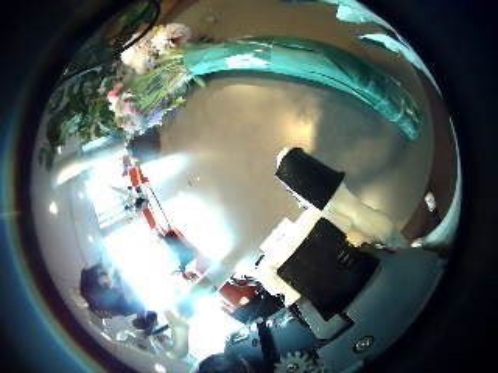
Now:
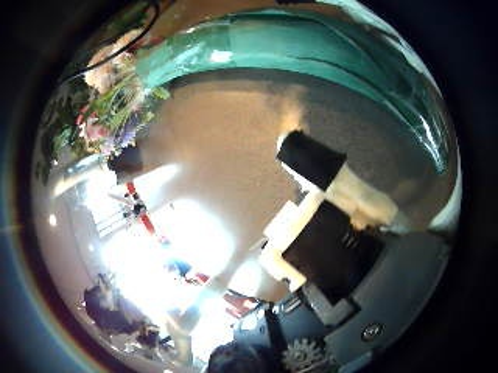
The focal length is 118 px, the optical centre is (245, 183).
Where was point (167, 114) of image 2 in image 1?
[194, 102]
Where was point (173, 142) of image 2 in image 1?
[200, 125]
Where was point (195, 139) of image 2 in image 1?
[223, 121]
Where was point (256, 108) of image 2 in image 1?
[274, 100]
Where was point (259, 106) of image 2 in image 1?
[277, 99]
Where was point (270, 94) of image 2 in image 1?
[284, 92]
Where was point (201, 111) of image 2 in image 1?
[231, 100]
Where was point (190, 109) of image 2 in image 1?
[221, 99]
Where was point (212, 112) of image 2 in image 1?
[241, 102]
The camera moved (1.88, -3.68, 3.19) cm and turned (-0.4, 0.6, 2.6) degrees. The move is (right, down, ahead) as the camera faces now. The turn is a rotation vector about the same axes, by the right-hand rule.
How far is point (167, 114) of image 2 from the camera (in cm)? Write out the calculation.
Match in image 1: (194, 102)
Lens distortion: too large to triangulate
Depth by eye ~ 12.9 cm
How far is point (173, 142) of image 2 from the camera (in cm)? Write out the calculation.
Match in image 1: (200, 125)
Lens distortion: too large to triangulate
Depth by eye ~ 14.1 cm
